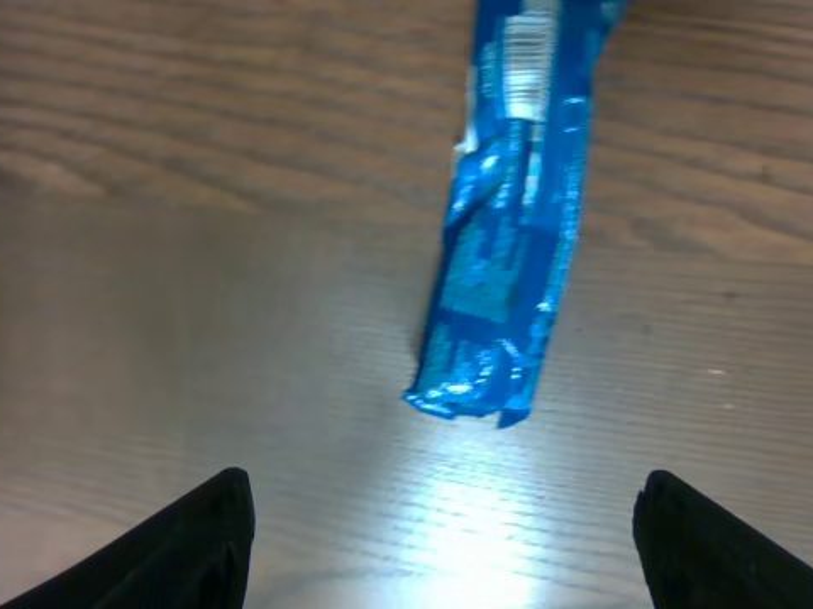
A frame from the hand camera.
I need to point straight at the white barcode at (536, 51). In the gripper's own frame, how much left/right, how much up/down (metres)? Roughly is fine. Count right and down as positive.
0.03, -0.07
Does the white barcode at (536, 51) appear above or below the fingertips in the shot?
above
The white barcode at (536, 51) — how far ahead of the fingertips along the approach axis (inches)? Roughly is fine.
6
